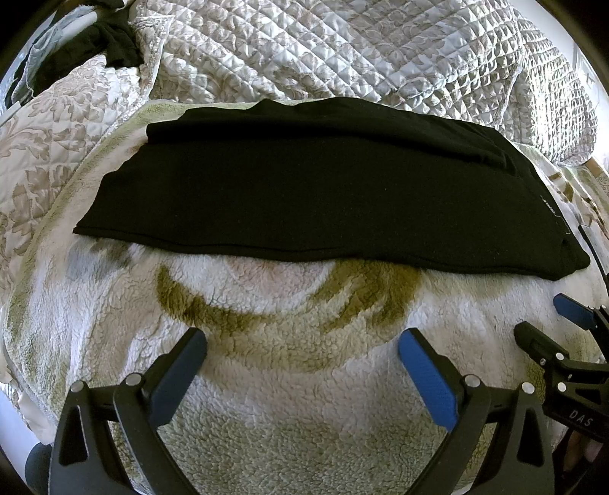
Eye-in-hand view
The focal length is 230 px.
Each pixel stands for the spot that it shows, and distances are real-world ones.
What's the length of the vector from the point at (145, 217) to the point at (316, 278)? 0.132 m
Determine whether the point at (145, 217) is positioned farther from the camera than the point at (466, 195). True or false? false
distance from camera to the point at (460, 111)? 0.344 m
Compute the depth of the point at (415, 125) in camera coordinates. 0.262 m
